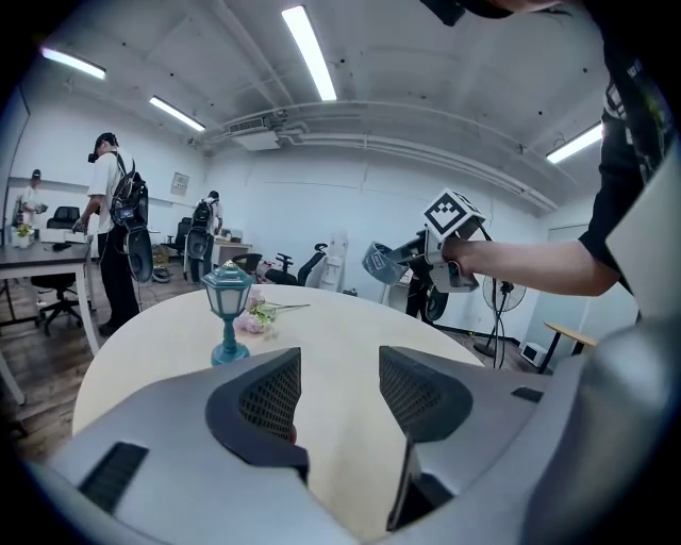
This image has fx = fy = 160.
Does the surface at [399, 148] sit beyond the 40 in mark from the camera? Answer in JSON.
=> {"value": true}
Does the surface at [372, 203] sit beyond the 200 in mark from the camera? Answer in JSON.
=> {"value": false}
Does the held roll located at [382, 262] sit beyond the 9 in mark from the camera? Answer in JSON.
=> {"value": true}
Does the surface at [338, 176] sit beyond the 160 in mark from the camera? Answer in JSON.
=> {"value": false}
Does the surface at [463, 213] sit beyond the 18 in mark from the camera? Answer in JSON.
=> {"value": false}
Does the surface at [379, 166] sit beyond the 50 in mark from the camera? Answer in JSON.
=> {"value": true}
